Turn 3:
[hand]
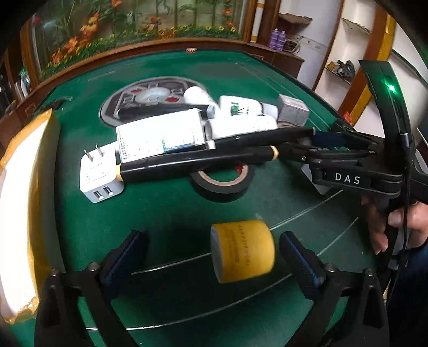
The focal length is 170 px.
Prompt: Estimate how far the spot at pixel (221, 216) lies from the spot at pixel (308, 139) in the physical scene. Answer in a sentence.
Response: Going straight from the spot at pixel (308, 139) to the spot at pixel (221, 216) covers 15.0 cm.

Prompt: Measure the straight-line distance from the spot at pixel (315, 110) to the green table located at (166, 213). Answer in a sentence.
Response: Between the spot at pixel (315, 110) and the green table located at (166, 213), the distance is 36.1 cm.

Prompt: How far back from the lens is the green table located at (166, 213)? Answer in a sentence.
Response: Judging by eye, the green table located at (166, 213) is 13.1 cm from the camera.

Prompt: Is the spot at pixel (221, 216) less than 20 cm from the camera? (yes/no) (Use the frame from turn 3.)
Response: yes

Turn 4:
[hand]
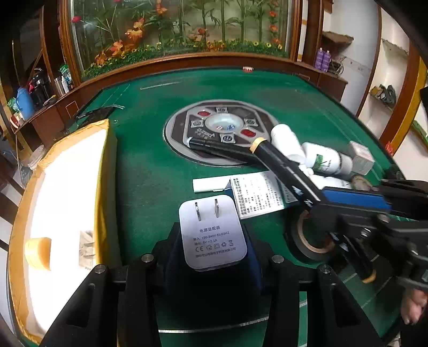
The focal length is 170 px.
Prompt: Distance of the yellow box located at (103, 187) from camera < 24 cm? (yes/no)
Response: yes

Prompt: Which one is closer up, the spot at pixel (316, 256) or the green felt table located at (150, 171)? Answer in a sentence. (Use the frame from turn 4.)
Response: From the camera's viewpoint, the closer of the spot at pixel (316, 256) and the green felt table located at (150, 171) is the spot at pixel (316, 256).

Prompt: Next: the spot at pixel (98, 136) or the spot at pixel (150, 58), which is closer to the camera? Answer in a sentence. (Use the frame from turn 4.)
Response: Between the spot at pixel (98, 136) and the spot at pixel (150, 58), the one closer to the camera is the spot at pixel (98, 136).

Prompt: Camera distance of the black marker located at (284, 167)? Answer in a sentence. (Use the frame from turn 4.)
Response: The black marker located at (284, 167) lies at roughly 10.0 cm from the camera.

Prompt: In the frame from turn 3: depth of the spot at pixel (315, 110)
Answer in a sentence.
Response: In camera coordinates, the spot at pixel (315, 110) has a depth of 28.5 cm.

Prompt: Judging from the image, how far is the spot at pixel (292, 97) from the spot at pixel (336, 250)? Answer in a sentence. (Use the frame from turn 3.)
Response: A string stretched from the spot at pixel (292, 97) to the spot at pixel (336, 250) would measure 33.0 cm.

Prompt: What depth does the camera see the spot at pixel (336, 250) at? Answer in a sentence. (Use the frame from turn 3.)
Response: The spot at pixel (336, 250) has a depth from the camera of 12.3 cm.

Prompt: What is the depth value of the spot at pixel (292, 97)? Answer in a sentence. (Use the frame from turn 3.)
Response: The spot at pixel (292, 97) sits 30.5 cm from the camera.

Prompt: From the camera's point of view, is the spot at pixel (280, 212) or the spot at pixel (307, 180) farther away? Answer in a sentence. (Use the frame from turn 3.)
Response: Of the pair the spot at pixel (307, 180) and the spot at pixel (280, 212), the one farther out is the spot at pixel (307, 180).

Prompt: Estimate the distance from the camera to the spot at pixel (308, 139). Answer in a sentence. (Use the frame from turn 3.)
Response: The camera depth at the spot at pixel (308, 139) is 17.9 cm.

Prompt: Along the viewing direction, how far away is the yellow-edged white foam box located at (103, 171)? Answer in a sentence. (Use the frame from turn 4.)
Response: The yellow-edged white foam box located at (103, 171) lies at roughly 13.3 cm from the camera.

